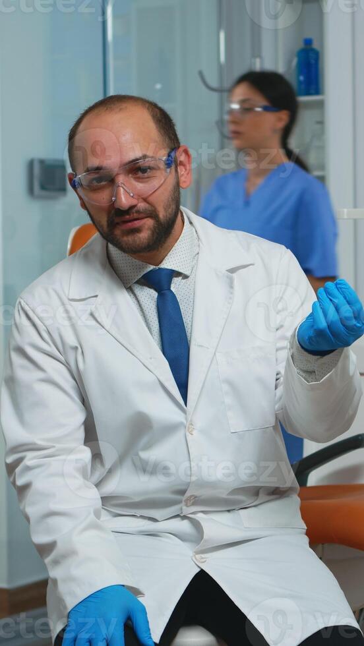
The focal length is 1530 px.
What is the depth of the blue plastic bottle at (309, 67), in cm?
377.7
